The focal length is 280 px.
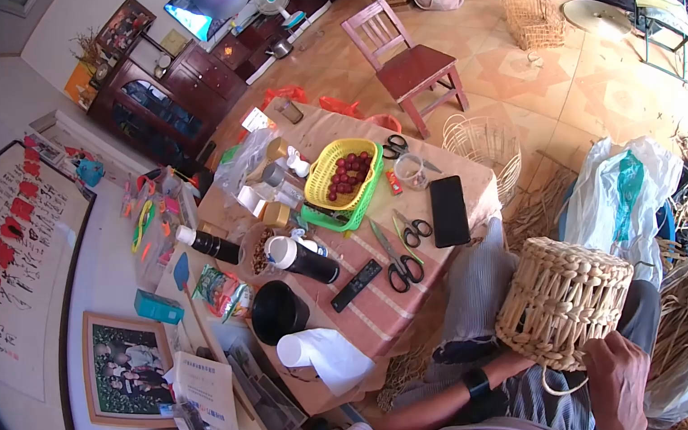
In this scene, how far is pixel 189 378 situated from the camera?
0.60 meters

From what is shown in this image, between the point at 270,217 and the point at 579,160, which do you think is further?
the point at 579,160

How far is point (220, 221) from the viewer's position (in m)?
1.06

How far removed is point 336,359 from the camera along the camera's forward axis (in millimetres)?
545

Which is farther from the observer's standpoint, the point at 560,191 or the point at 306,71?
the point at 306,71

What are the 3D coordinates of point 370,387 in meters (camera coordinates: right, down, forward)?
(0.064, 0.474, 0.648)

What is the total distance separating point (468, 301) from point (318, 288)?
373mm

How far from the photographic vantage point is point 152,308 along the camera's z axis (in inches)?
28.75

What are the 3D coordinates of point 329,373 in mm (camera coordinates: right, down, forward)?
(-34, 338, 519)

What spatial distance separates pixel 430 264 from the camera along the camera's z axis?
556 millimetres

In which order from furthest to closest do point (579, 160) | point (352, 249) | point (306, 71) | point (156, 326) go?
point (306, 71)
point (156, 326)
point (579, 160)
point (352, 249)

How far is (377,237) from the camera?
653 mm

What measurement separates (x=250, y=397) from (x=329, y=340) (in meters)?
0.39

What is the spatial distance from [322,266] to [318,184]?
9.95 inches

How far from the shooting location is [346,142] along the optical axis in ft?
2.43

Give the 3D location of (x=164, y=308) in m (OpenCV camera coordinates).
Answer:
(-0.620, 0.326, 0.763)

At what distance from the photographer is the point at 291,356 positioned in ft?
1.65

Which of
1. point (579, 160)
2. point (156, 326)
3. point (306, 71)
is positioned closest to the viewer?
point (579, 160)

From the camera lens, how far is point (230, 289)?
25.62 inches

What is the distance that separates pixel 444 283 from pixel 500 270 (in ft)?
0.65

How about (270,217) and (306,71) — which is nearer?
(270,217)

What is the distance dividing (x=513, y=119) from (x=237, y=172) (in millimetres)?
1130

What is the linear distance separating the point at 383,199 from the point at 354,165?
0.14 meters
